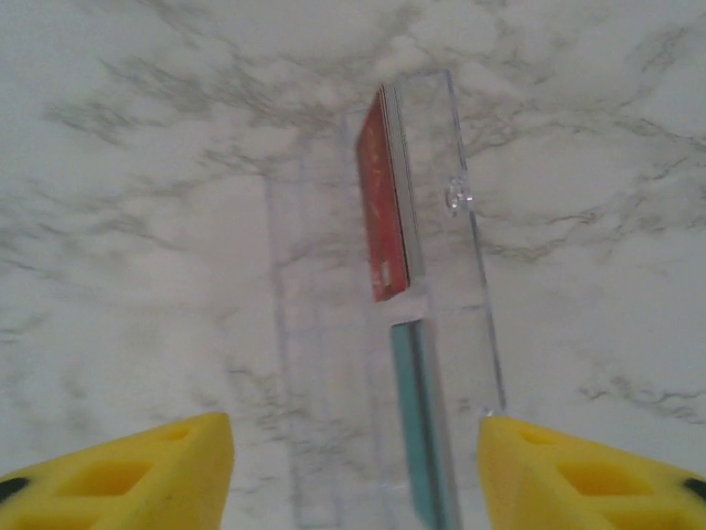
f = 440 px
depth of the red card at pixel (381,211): 18.9 cm
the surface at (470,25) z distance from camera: 29.1 cm
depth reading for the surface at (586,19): 28.8 cm
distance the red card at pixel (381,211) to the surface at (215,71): 18.6 cm
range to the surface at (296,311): 26.8 cm
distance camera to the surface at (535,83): 28.3 cm
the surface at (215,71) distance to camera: 29.5 cm
